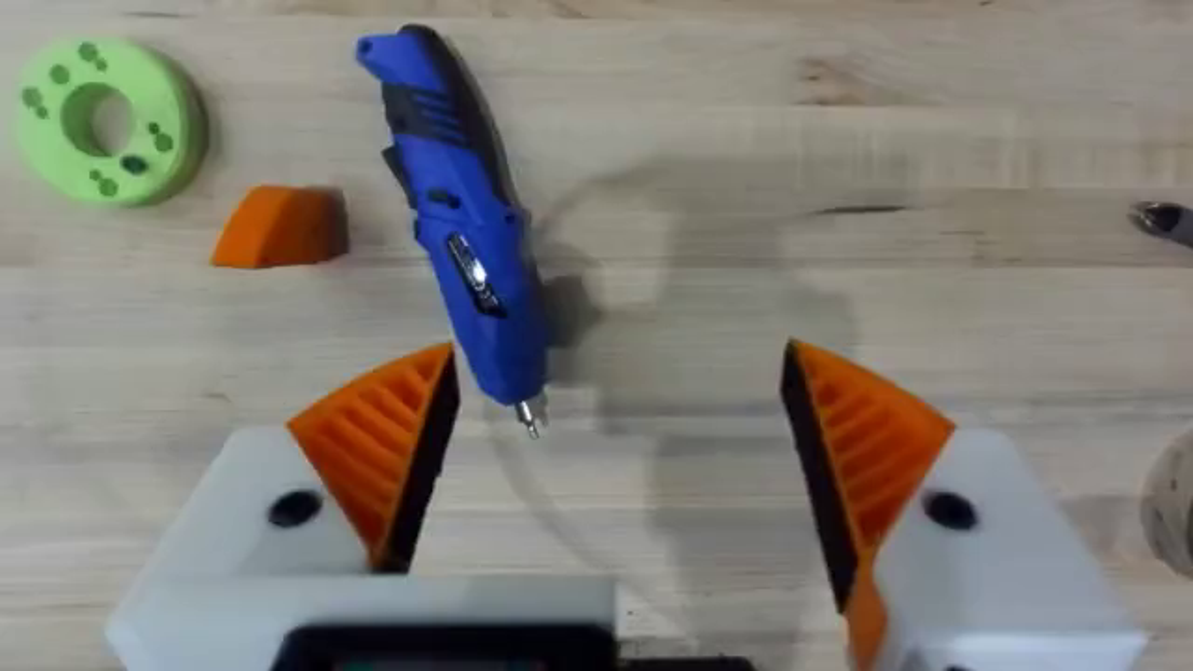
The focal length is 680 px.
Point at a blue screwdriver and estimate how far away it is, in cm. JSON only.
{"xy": [457, 215], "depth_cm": 34.7}
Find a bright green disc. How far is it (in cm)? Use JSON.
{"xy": [110, 120], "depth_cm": 37.2}
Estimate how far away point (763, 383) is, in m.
0.404
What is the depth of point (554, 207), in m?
0.388
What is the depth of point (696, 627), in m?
0.423
